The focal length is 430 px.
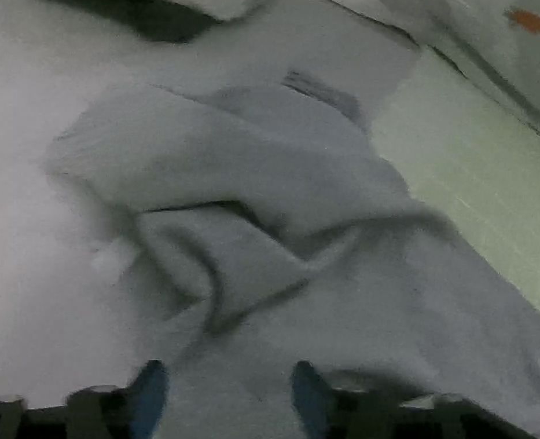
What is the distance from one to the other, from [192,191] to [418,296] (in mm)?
160

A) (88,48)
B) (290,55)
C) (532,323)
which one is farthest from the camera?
(290,55)

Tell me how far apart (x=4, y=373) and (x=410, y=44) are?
565mm

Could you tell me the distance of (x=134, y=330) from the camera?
22.1 centimetres

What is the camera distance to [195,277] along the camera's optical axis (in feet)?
0.781

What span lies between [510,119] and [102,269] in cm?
52.5

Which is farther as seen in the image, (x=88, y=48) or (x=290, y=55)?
(x=290, y=55)

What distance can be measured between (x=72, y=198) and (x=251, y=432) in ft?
0.592

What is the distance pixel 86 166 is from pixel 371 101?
0.897 ft

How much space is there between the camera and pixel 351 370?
230 mm

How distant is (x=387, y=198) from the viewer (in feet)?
0.971

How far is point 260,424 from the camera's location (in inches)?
8.17

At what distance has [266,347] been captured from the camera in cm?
23.2

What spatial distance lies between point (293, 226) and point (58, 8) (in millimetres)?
344

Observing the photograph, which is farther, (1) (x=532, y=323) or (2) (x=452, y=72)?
(2) (x=452, y=72)

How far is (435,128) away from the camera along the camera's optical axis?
1.368 ft

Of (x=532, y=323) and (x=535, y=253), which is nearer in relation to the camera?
(x=532, y=323)

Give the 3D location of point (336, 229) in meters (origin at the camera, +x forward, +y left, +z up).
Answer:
(0.275, -0.043, -0.006)

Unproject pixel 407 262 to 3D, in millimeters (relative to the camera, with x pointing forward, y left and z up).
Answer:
(281, -94, -28)

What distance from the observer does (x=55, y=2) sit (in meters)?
0.381

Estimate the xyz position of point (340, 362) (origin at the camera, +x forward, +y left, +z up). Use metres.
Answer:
(0.232, -0.041, -0.079)

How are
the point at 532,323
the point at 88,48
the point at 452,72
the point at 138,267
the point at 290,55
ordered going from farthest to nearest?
the point at 452,72, the point at 290,55, the point at 88,48, the point at 532,323, the point at 138,267

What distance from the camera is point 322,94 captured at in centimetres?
38.2
